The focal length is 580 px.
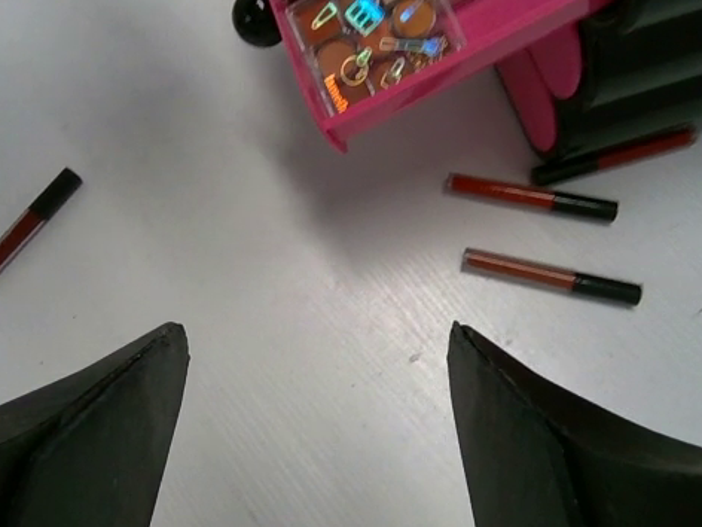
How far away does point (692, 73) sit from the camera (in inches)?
11.65

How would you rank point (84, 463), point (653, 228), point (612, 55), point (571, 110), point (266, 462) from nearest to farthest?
point (84, 463) < point (612, 55) < point (571, 110) < point (266, 462) < point (653, 228)

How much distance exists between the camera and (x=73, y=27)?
44.7 cm

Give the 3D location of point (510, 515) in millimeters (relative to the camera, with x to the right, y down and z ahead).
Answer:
(27, 42, 97)

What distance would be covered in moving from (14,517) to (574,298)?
331mm

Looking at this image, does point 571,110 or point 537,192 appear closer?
point 571,110

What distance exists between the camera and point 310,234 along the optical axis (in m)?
0.377

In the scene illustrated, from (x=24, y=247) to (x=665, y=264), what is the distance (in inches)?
16.32

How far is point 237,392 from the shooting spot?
349 millimetres

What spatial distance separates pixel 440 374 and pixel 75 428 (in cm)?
27.7

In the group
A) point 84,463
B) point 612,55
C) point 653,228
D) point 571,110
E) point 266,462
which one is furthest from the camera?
point 653,228

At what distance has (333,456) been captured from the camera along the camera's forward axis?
1.092ft

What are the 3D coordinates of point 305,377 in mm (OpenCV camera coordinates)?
(-27, 68, 348)

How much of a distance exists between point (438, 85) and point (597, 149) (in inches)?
6.06

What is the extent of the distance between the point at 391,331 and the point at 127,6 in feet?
1.067

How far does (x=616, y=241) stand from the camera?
1.178 feet

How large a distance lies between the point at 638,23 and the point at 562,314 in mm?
169

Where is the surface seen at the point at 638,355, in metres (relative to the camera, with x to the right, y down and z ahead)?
(0.166, 0.053, 0.337)

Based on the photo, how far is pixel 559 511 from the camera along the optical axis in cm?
7.5

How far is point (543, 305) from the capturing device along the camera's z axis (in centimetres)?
35.0

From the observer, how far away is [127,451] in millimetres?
106

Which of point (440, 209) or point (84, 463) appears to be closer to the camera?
point (84, 463)

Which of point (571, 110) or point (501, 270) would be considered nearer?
point (571, 110)
